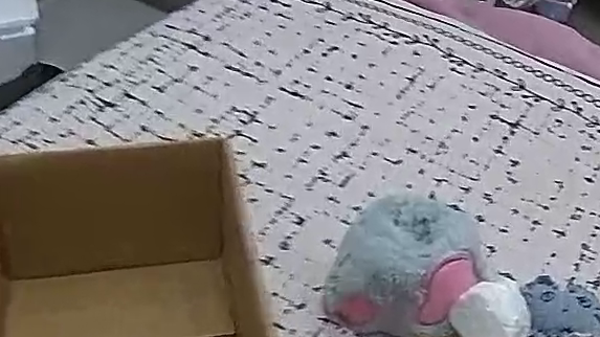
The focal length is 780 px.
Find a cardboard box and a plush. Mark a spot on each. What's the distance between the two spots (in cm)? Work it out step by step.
Cardboard box: pixel (106, 293), depth: about 45.2 cm
Plush: pixel (408, 255), depth: about 43.4 cm
Gap across the image: about 18.2 cm
Depth gap = 45.2 - 43.4 = 1.8 cm
Distance = sqrt(gap across the image^2 + depth gap^2) = sqrt(18.2^2 + 1.8^2) = 18.3 cm
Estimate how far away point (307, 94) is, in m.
0.631
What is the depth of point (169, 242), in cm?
46.5
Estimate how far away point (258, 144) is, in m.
0.580
